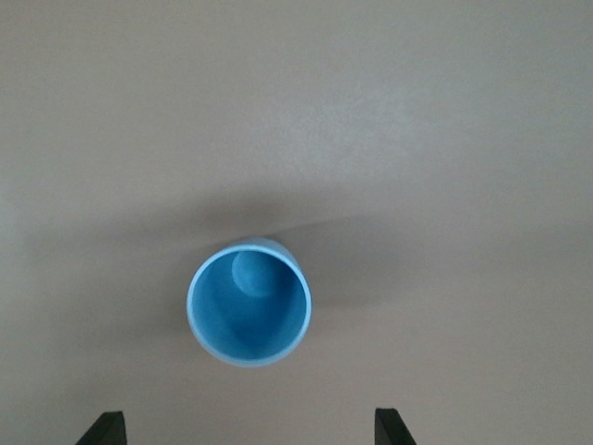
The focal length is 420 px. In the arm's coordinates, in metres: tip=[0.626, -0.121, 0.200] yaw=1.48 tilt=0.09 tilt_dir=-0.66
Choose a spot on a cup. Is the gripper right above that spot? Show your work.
Cup: at (249, 304)
Where the gripper would land: (274, 287)
Error right in the image ≈ -0.022 m
Error up in the image ≈ -0.012 m
Image right, in the arm's axes = (cos(yaw), sin(yaw)) = (cos(1.48), sin(1.48)) = (0.091, 0.996)
Image up, in the arm's axes = (-sin(yaw), cos(yaw)) = (-0.996, 0.091)
Move = error right × image right + error up × image up = -0.022 × (0.091, 0.996) + (-0.012) × (-0.996, 0.091) = (0.010, -0.023) m
New position = tip + move = (0.626, -0.121) + (0.010, -0.023) = (0.636, -0.144) m
Length of the move = √(0.010² + (-0.023)²) = 0.025 m
Lined up (within 0.02 m)? 0.025 ≥ 0.02, so no
